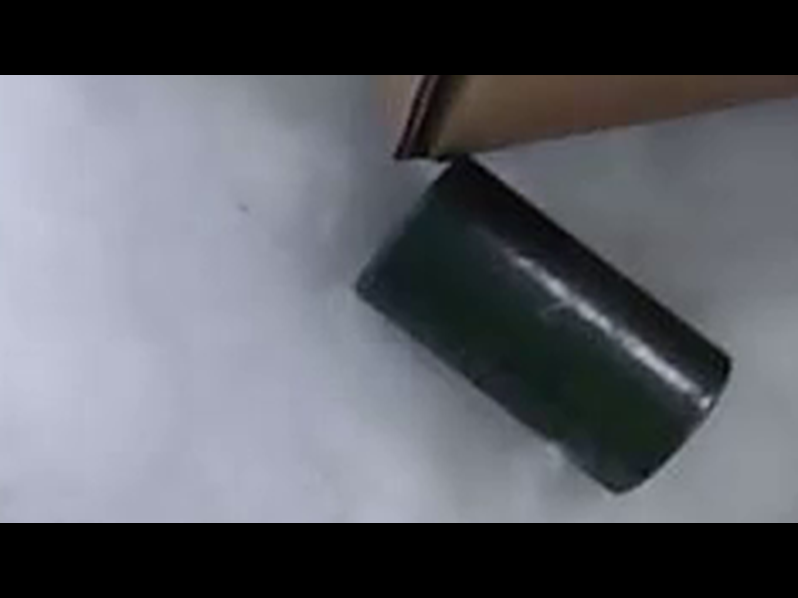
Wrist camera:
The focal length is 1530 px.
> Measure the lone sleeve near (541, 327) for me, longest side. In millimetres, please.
close to 36 mm
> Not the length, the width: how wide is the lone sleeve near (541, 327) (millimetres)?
Probably around 18 mm.
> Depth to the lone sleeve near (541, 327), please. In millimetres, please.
Looks like 156 mm.
